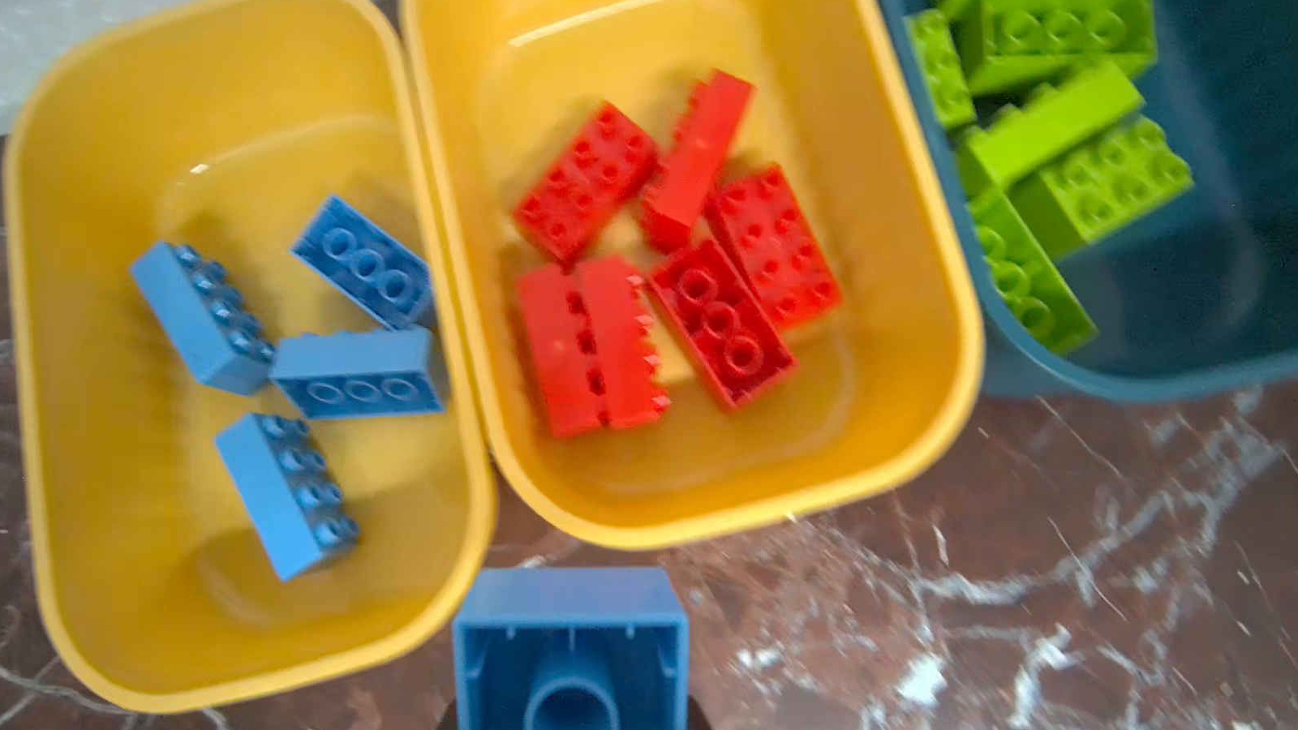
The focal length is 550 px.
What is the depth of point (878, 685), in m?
0.225
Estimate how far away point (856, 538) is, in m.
0.233
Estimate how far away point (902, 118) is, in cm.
18.5
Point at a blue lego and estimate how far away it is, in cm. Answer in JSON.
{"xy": [197, 307], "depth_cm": 23.5}
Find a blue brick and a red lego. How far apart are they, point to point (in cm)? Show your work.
Blue brick: at (290, 492), depth ≈ 22.0 cm
Red lego: at (754, 215), depth ≈ 23.1 cm
Offset across the image ≈ 21.9 cm
Depth offset = 23.1 − 22.0 = 1.1 cm
Total distance = √(offset across the image² + depth offset²) = √(21.9² + 1.1²) = 21.9 cm
